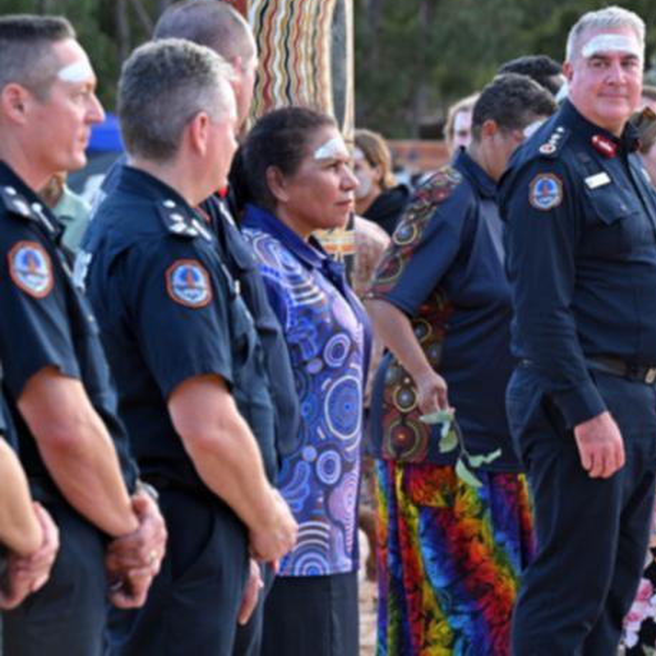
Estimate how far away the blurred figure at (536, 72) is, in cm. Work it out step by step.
Edge pixels: (504, 63), (563, 87)
True span ≈ 22.6 cm
Span in the image = sqrt((563 - 504)^2 + (87 - 63)^2) = 64 px
Focal length ≈ 3800 px
Distance from the camera = focal length * true span / span in the image = 3800 * 22.6 / 64 = 1341.9 cm
